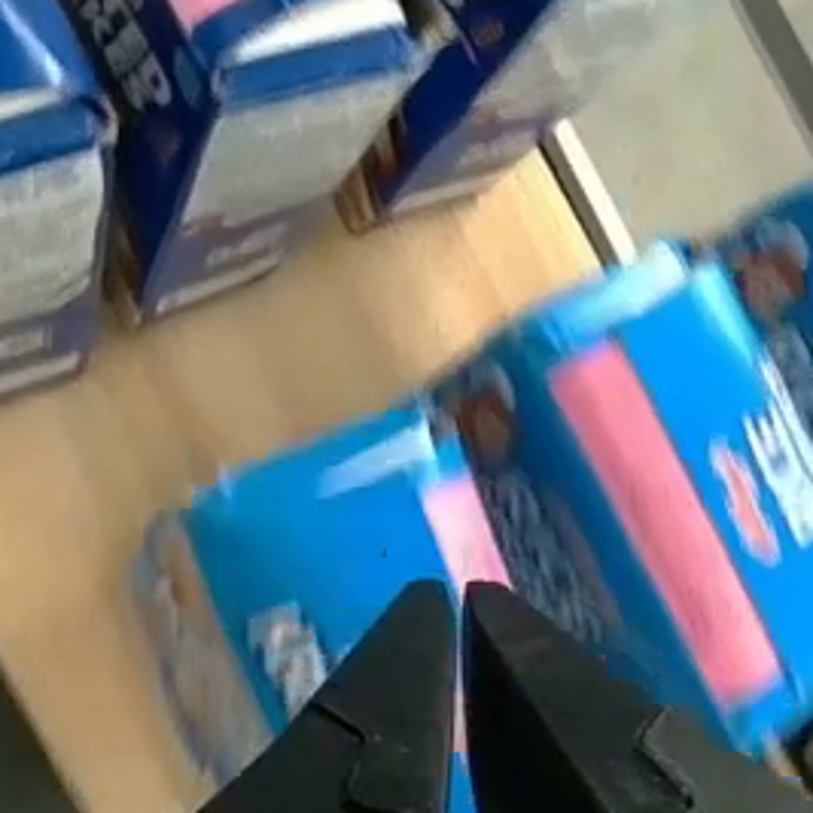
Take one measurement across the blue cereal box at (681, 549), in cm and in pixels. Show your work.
True size: about 7.2 cm
Endpoints: (554, 303), (780, 738)
Size in the image = sqrt((780 - 554)^2 + (738 - 303)^2) = 490 px
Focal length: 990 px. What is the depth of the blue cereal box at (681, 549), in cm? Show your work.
Depth = focal length * true size / size in the image = 990 * 7.2 / 490 = 14.5 cm
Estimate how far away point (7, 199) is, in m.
0.130
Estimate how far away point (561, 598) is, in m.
0.166
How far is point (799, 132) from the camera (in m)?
1.471
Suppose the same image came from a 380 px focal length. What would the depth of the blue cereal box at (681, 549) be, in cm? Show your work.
Depth = focal length * true size / size in the image = 380 * 7.2 / 490 = 5.6 cm
